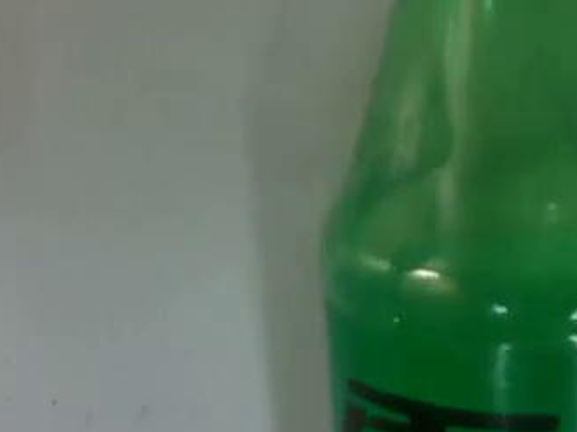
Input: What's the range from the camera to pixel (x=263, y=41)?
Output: 18.5 centimeters.
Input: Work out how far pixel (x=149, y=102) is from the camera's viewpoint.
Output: 18.3 centimeters.
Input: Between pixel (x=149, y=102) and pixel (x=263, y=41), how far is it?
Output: 2.2 centimeters.
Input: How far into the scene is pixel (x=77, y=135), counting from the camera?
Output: 18.1 centimeters.
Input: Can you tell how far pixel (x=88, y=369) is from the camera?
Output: 19.0 centimeters.
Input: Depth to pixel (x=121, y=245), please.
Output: 18.7 centimeters.
